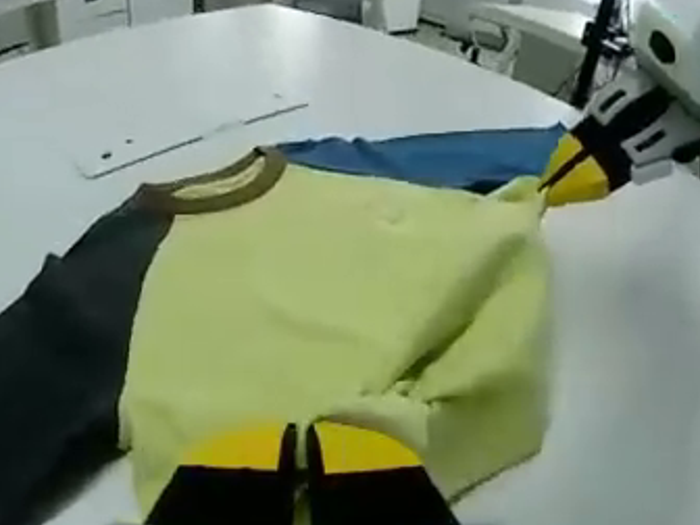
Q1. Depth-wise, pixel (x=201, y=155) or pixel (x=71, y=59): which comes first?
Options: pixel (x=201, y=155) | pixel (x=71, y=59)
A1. pixel (x=201, y=155)

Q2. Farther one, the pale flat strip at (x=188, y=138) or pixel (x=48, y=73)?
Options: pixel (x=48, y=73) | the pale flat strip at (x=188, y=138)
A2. pixel (x=48, y=73)

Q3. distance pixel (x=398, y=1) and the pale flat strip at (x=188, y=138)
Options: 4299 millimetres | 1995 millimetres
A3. 4299 millimetres

